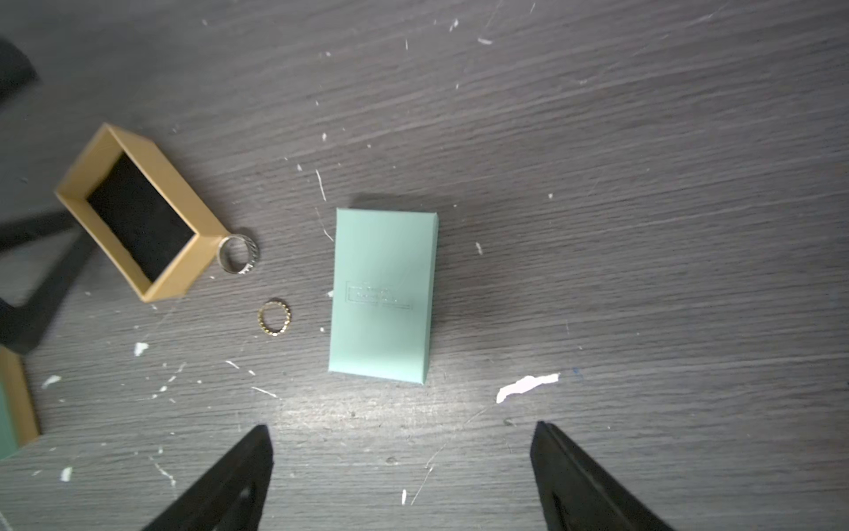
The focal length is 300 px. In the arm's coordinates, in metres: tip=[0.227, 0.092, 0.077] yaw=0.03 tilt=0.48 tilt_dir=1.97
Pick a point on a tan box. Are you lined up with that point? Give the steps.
Tan box: at (113, 142)
Where the gripper would land: (436, 364)
Offset right in the picture ≈ -0.187 m
Offset up in the picture ≈ 0.116 m
Picture right, in the arm's axes = (cos(yaw), sin(yaw)) = (cos(0.03), sin(0.03)) = (1.000, 0.030)
Picture up, in the arm's axes = (-sin(yaw), cos(yaw)) = (-0.030, 1.000)
Move = offset right × picture right + offset up × picture up = -0.187 × (1.000, 0.030) + 0.116 × (-0.030, 1.000) = (-0.190, 0.110) m
Goal = tip + move = (0.227, 0.092) + (-0.190, 0.110) = (0.037, 0.202) m
Distance to move = √((-0.190)² + 0.110²) = 0.220 m
Lined up (within 0.02 m)? 0.220 ≥ 0.02, so no
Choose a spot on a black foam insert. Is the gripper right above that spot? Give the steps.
Black foam insert: at (128, 203)
Where the gripper would land: (436, 364)
Offset right in the picture ≈ -0.189 m
Offset up in the picture ≈ 0.085 m
Picture right, in the arm's axes = (cos(yaw), sin(yaw)) = (cos(0.03), sin(0.03)) = (1.000, 0.030)
Picture up, in the arm's axes = (-sin(yaw), cos(yaw)) = (-0.030, 1.000)
Move = offset right × picture right + offset up × picture up = -0.189 × (1.000, 0.030) + 0.085 × (-0.030, 1.000) = (-0.192, 0.079) m
Goal = tip + move = (0.227, 0.092) + (-0.192, 0.079) = (0.035, 0.171) m
Distance to move = √((-0.192)² + 0.079²) = 0.208 m
Lined up (within 0.02 m)? 0.208 ≥ 0.02, so no
